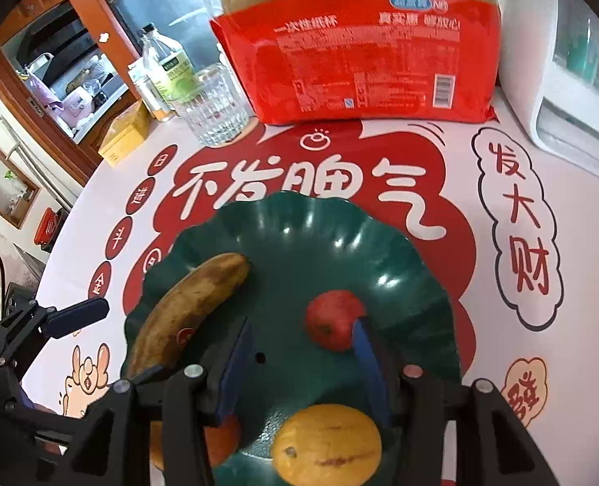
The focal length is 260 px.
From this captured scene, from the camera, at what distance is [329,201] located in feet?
0.569

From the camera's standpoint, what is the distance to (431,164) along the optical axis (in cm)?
20.2

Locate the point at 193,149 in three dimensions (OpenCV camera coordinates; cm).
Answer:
(-14.5, -13.1, 31.2)

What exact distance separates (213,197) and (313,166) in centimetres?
10.6

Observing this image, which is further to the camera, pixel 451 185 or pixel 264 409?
pixel 451 185

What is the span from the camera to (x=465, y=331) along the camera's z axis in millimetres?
132

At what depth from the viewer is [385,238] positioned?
0.152 meters

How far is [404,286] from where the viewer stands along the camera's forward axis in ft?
0.457

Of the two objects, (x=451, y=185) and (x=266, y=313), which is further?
(x=451, y=185)

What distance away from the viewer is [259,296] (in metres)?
0.174

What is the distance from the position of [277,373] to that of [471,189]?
21.2cm

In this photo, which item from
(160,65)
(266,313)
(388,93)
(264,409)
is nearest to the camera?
(264,409)

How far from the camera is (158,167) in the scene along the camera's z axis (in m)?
0.320

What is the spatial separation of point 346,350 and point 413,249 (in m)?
0.074

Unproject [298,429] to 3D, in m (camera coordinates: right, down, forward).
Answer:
(-0.001, 0.085, 0.093)

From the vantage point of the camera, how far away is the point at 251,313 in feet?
0.555

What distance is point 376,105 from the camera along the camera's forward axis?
0.225 meters

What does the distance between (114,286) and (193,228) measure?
0.470 ft

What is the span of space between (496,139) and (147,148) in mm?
520

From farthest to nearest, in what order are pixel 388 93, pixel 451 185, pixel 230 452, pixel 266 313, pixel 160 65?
pixel 160 65 → pixel 388 93 → pixel 451 185 → pixel 266 313 → pixel 230 452

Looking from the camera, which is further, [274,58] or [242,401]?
[274,58]

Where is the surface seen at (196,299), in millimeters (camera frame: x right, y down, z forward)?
(-69, 37, 157)

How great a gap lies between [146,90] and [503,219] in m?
0.553
